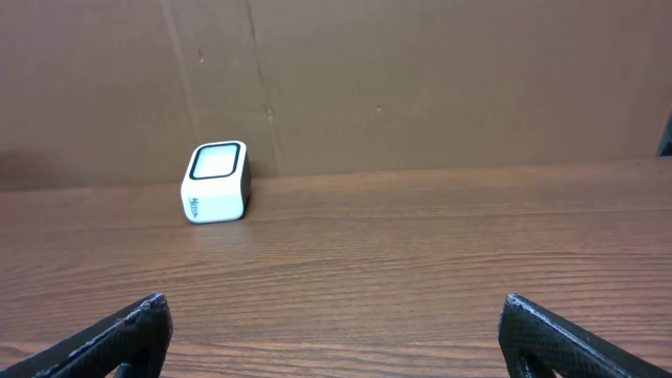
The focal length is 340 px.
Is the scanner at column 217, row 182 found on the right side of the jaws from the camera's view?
No

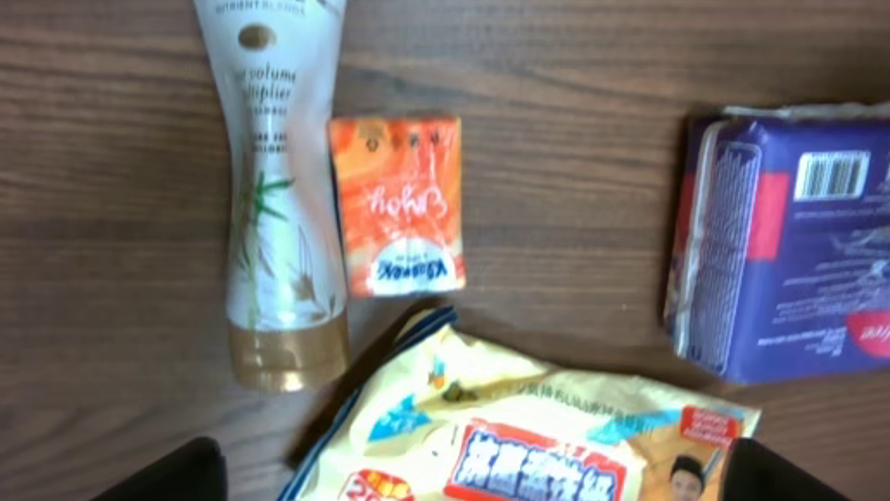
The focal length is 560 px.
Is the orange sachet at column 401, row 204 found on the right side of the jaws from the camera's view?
No

